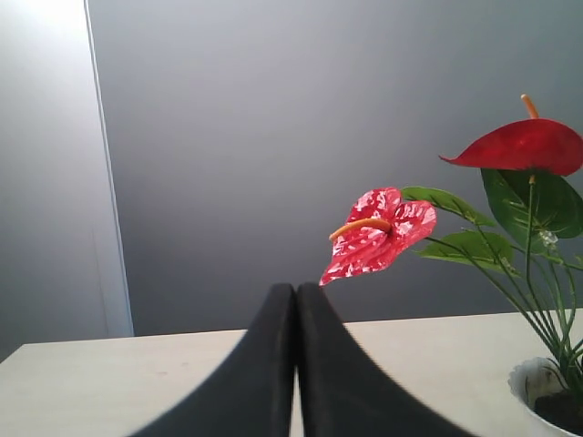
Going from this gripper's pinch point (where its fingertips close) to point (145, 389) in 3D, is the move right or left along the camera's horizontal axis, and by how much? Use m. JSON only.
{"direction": "left", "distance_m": 0.194}

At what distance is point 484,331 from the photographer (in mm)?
699

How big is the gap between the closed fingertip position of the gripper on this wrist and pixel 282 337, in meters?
0.031

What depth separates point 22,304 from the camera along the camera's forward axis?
953 mm

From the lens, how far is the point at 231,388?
0.071 m

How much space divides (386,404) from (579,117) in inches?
37.17

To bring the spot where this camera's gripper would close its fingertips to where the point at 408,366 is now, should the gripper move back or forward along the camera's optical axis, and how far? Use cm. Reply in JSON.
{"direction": "forward", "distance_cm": 49.9}

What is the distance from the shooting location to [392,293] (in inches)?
37.28

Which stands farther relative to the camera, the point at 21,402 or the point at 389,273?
the point at 389,273

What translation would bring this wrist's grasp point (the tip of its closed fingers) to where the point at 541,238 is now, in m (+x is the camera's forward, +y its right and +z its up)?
(0.257, 0.208, -0.001)

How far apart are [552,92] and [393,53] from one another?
0.299 meters

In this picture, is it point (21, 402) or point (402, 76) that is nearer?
point (21, 402)

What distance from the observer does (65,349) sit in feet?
2.349

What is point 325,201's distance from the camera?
87.9 centimetres

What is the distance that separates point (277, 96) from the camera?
80.7 centimetres

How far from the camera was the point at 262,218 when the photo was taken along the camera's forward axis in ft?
2.920

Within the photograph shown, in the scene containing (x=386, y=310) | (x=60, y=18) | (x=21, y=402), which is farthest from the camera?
(x=386, y=310)

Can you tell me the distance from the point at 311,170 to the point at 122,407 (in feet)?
1.631

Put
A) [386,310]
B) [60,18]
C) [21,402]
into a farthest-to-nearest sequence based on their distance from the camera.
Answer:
1. [386,310]
2. [60,18]
3. [21,402]

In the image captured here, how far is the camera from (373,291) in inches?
37.25

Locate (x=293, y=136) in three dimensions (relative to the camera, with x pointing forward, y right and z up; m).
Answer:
(0.833, 0.007, 0.116)

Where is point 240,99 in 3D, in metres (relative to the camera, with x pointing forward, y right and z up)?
(0.808, -0.088, 0.178)

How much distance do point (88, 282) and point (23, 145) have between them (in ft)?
0.982

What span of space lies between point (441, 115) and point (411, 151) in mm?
84

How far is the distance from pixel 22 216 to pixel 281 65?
22.98 inches

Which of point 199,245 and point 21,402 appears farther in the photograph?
point 199,245

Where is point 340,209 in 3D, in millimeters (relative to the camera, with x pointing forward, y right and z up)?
(885, 100, -23)
